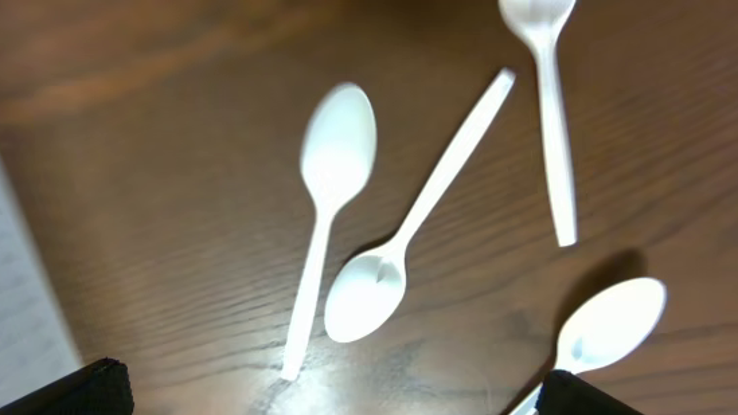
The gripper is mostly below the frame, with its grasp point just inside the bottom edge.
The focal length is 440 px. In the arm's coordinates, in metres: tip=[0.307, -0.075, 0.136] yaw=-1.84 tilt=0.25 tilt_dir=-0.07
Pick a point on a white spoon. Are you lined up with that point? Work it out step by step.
White spoon: pixel (369, 288)
Going straight down, the gripper lands at: (346, 253)
Offset right in the picture ≈ 0.014 m
Offset up in the picture ≈ -0.019 m
Picture right, in the arm's axes = (cos(yaw), sin(yaw)) = (cos(-1.84), sin(-1.84)) = (-0.266, -0.964)
Picture up, in the arm's axes = (-sin(yaw), cos(yaw)) = (0.964, -0.266)
Move = offset right · picture right + offset up · picture up = 0.014 · (-0.266, -0.964) + (-0.019) · (0.964, -0.266) = (-0.022, -0.008) m
Goal = tip + move = (0.307, -0.075) + (-0.022, -0.008) = (0.285, -0.083) m
Length of the move = √((-0.022)² + (-0.008)²) = 0.023 m
Lined up (within 0.02 m)? 0.023 ≥ 0.02, so no
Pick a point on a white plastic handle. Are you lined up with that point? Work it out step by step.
White plastic handle: pixel (473, 128)
Going straight down, the gripper lands at: (346, 253)
Offset right in the picture ≈ 0.065 m
Offset up in the picture ≈ 0.068 m
Picture right, in the arm's axes = (cos(yaw), sin(yaw)) = (cos(-1.84), sin(-1.84)) = (-0.266, -0.964)
Picture up, in the arm's axes = (-sin(yaw), cos(yaw)) = (0.964, -0.266)
Move = offset right · picture right + offset up · picture up = 0.065 · (-0.266, -0.964) + 0.068 · (0.964, -0.266) = (0.048, -0.081) m
Goal = tip + move = (0.307, -0.075) + (0.048, -0.081) = (0.355, -0.156) m
Length of the move = √(0.048² + (-0.081)²) = 0.094 m
Lined up (within 0.02 m)? 0.094 ≥ 0.02, so no
